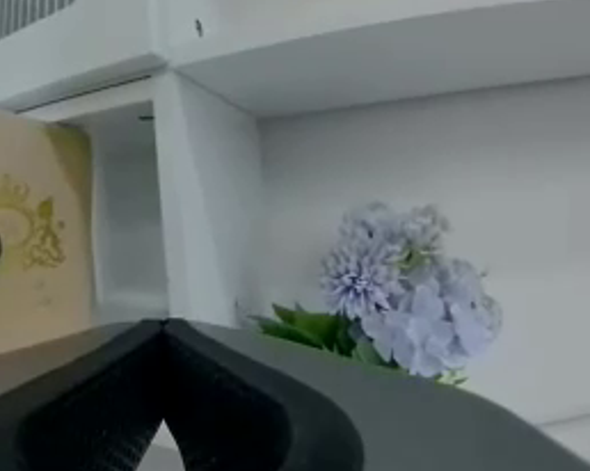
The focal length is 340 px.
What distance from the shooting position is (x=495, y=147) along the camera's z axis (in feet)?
1.22

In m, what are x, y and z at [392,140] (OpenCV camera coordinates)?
(0.110, -0.099, 0.383)

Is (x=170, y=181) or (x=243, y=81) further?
(x=243, y=81)

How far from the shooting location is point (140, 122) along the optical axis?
244 mm

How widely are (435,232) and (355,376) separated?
0.548ft

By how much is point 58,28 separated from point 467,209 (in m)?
0.42

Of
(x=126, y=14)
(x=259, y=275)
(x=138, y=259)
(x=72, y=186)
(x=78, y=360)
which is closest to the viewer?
(x=78, y=360)

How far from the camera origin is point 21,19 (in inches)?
6.84

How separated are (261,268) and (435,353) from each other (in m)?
0.20

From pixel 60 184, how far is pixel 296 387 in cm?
21.2

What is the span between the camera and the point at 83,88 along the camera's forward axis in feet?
0.60

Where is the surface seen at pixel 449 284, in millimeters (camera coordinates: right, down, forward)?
(109, 37, 258)

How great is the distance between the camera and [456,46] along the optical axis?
0.21 m

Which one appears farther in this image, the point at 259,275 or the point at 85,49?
the point at 259,275

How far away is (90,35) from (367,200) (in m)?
0.32

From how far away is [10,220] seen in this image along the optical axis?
0.17 metres

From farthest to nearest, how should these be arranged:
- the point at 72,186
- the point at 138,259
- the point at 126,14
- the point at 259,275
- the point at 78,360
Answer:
the point at 138,259, the point at 259,275, the point at 72,186, the point at 126,14, the point at 78,360

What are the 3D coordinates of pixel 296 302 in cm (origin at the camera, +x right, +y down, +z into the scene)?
(0.3, 7.9, 42.4)

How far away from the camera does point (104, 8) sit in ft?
0.52

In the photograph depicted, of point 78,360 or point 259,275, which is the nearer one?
point 78,360

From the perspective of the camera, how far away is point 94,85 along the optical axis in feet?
0.59

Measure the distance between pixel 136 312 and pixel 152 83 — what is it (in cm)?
38.6

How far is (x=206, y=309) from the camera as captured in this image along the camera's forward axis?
0.752ft
